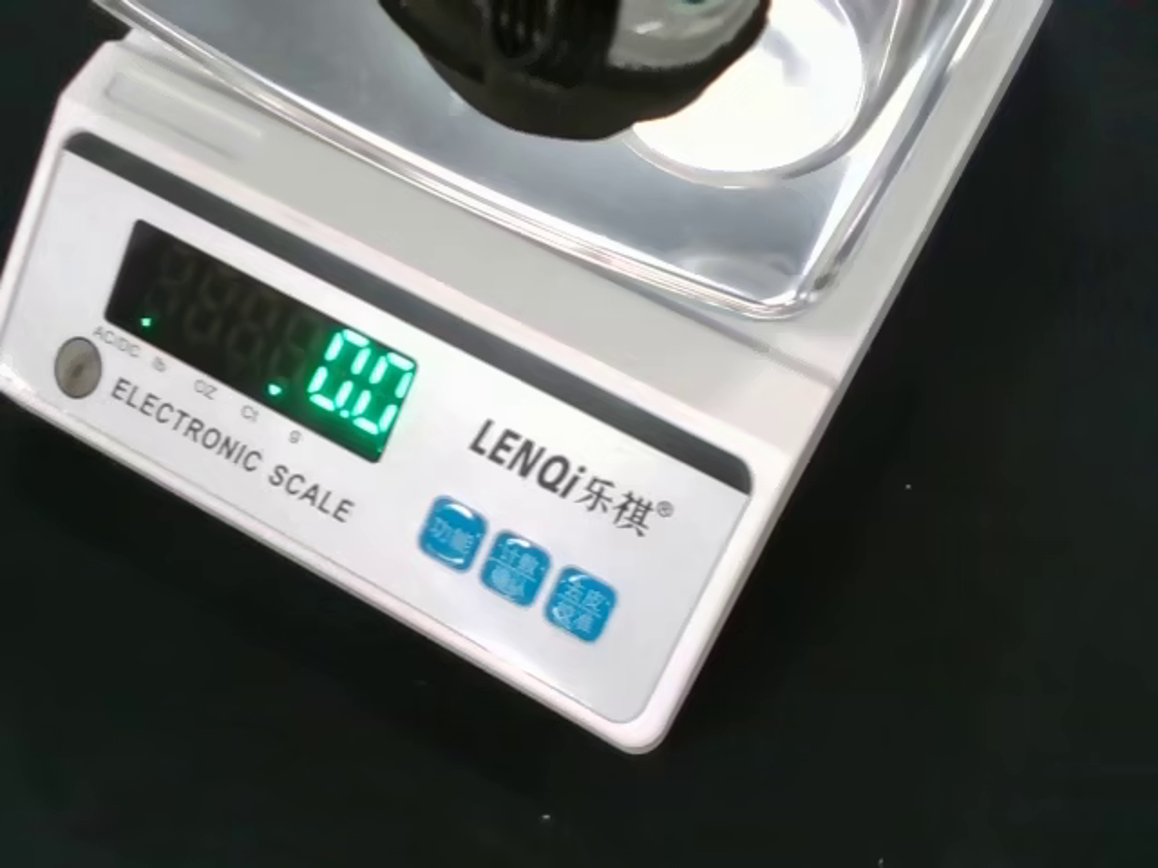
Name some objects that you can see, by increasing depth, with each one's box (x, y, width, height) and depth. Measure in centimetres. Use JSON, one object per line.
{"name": "clear plastic tray", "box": [100, 0, 893, 320], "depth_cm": 22.4}
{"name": "white electronic scale", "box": [0, 0, 1048, 752], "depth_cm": 23.3}

